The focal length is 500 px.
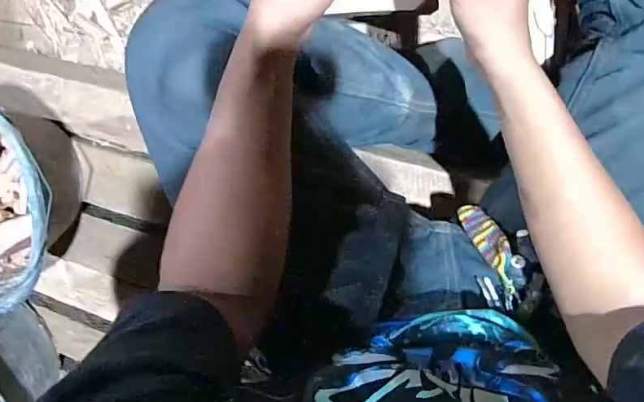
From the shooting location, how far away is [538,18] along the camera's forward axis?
0.539 meters

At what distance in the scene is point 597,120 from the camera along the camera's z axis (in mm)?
442

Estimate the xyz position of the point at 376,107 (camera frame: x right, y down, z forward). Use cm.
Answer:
(5.8, -10.0, 52.5)

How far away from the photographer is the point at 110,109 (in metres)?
0.574

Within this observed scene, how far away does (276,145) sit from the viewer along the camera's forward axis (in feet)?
1.223

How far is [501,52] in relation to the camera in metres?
0.316

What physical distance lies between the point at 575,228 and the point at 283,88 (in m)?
0.243

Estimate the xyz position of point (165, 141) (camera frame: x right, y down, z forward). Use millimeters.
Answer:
(-140, -51, 427)

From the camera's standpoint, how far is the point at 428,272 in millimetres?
444

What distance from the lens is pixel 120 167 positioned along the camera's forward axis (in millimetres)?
583

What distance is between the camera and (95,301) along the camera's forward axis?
65.5 cm

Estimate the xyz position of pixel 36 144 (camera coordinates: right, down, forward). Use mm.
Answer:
(-370, -65, 565)

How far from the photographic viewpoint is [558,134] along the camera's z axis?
324 mm
